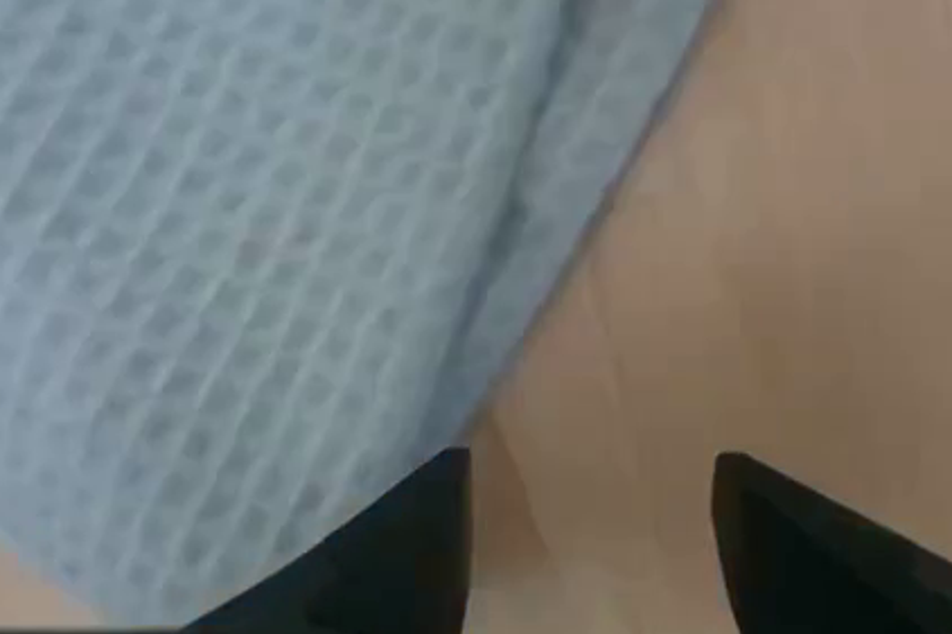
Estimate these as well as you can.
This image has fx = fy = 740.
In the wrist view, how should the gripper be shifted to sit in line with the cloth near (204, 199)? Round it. Translate 7 cm left and 4 cm up.
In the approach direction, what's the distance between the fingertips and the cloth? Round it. The cloth is 4 cm ahead.
